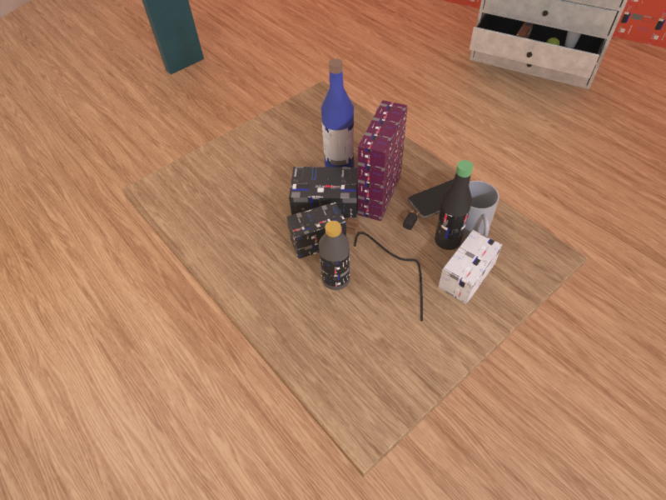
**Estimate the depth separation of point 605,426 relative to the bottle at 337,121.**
~0.47m

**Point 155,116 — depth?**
~2.67m

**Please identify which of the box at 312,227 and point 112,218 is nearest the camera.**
The box at 312,227

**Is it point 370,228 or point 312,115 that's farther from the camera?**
Point 312,115

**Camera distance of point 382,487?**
~1.53m

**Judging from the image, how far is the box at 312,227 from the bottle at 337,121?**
~0.26m

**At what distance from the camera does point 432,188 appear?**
~1.24m

